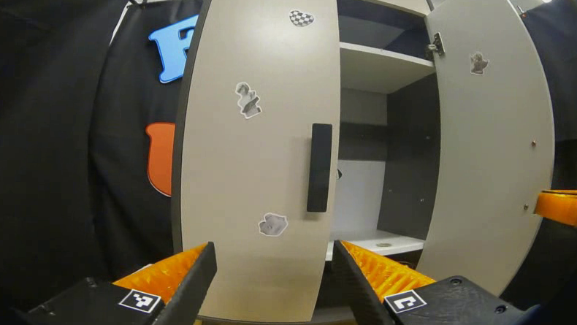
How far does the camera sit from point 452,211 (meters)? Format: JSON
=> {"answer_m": 0.368}
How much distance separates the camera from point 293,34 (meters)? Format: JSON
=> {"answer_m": 0.339}
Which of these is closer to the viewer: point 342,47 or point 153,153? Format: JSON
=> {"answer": "point 342,47"}
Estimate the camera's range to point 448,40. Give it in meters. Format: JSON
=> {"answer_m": 0.331}
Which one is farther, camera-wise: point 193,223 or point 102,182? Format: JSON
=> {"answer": "point 102,182"}
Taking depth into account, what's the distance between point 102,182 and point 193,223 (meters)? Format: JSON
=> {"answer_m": 0.667}
